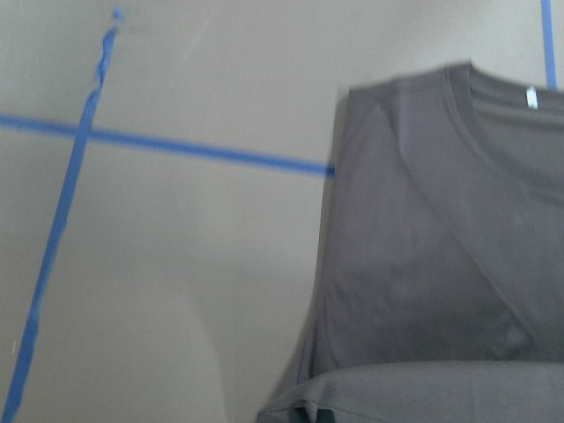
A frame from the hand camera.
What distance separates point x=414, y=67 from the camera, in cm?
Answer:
37.0cm
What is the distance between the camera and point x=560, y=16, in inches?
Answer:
15.8in
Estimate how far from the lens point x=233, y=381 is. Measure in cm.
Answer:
29.3cm
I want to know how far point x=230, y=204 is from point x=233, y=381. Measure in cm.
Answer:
13.1cm
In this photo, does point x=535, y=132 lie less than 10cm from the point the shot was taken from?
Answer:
no
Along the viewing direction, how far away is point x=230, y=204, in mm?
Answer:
322mm
